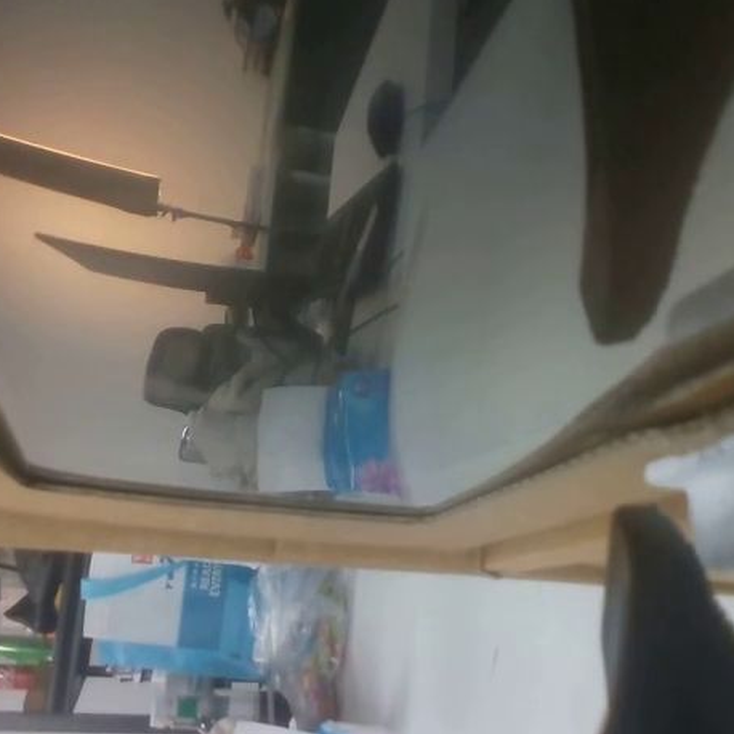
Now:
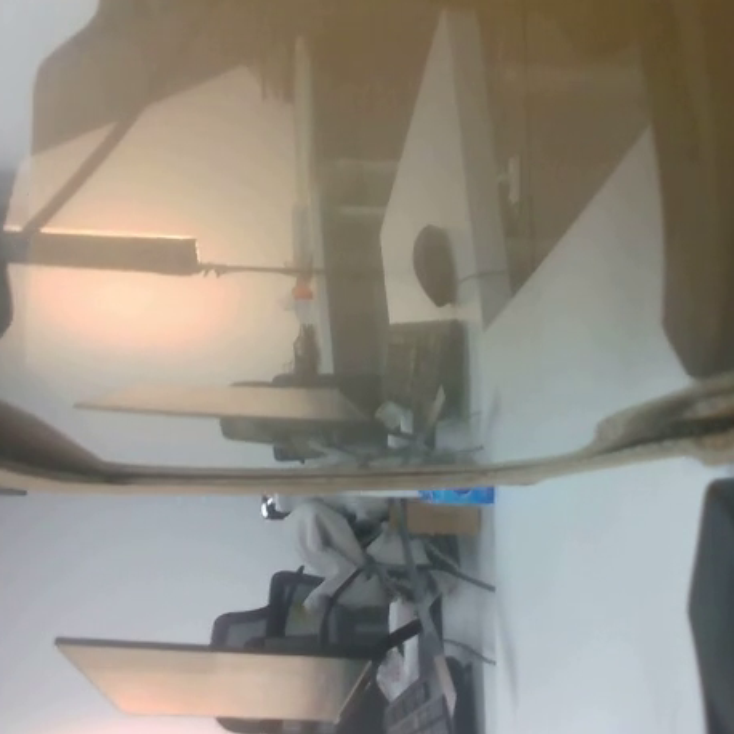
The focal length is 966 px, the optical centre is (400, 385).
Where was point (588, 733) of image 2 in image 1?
out of view
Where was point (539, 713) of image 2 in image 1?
out of view
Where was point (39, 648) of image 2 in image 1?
out of view
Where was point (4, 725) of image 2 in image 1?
out of view
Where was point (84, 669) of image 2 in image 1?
out of view
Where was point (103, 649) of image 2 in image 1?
out of view
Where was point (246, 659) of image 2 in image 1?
out of view
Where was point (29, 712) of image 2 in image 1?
out of view
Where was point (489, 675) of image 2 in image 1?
out of view
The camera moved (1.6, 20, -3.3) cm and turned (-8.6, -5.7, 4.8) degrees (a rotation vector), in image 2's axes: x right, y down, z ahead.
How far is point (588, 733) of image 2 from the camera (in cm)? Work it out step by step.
In image 1: out of view, so can't triangulate
Estimated depth ≈ 66.9 cm
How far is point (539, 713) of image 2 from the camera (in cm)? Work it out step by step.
In image 1: out of view, so can't triangulate
Estimated depth ≈ 78.3 cm
